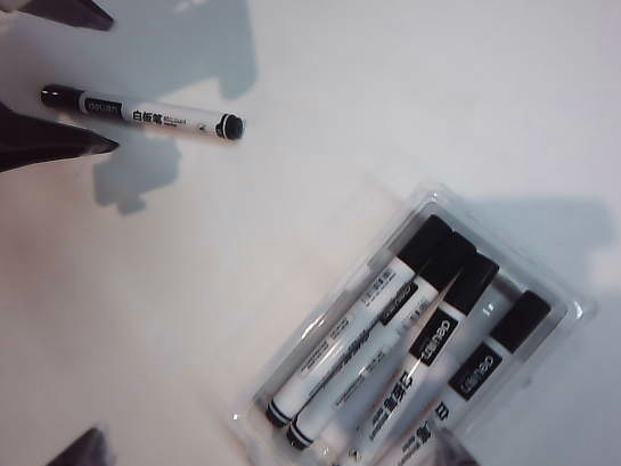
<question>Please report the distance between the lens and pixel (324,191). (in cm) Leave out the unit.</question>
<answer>31.3</answer>
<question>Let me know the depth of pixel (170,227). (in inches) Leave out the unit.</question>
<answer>13.1</answer>
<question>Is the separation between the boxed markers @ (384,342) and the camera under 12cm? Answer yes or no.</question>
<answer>No</answer>
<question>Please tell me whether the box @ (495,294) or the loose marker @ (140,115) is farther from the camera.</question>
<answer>loose marker</answer>
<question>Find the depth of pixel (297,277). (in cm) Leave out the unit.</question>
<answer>30.9</answer>
